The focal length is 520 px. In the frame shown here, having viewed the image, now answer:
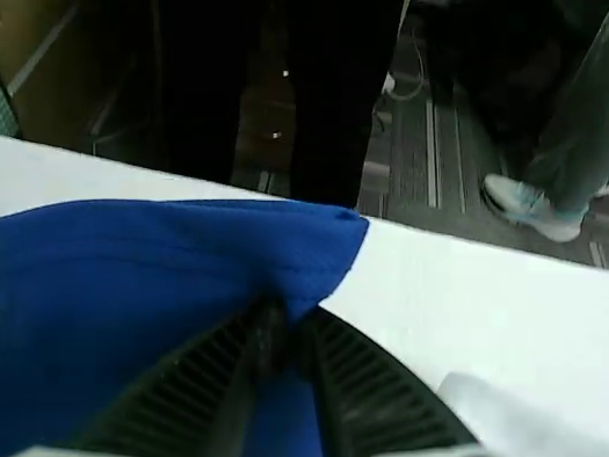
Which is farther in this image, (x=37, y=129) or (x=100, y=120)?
(x=100, y=120)

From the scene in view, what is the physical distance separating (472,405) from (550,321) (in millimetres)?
149

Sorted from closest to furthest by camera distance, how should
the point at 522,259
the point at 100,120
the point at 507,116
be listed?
the point at 522,259, the point at 100,120, the point at 507,116

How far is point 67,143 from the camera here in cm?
131.9

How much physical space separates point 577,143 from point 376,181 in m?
0.493

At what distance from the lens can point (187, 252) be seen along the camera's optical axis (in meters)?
0.149

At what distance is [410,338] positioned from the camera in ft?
1.240

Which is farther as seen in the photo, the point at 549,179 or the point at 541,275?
the point at 549,179

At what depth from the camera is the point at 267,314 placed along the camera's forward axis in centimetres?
12.6

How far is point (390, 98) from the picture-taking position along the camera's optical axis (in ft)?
5.437

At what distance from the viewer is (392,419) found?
90mm

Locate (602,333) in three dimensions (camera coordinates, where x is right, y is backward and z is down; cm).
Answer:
(23.0, -39.9, 8.1)

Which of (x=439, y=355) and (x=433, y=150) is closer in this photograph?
(x=439, y=355)

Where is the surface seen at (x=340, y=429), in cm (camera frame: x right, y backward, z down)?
(0.6, -8.8, 3.4)

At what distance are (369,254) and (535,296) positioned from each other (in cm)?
13.5

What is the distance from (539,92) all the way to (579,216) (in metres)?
0.416

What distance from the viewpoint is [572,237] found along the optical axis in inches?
53.54

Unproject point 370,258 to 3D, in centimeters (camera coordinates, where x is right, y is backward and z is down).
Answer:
(5.3, -41.5, 2.4)

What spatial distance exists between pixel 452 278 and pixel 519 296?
0.053m

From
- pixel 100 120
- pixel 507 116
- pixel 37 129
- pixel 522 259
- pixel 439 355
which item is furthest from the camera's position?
pixel 507 116

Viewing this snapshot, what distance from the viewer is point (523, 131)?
1.609 m

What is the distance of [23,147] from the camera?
17.12 inches

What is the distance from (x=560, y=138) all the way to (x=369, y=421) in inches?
53.86
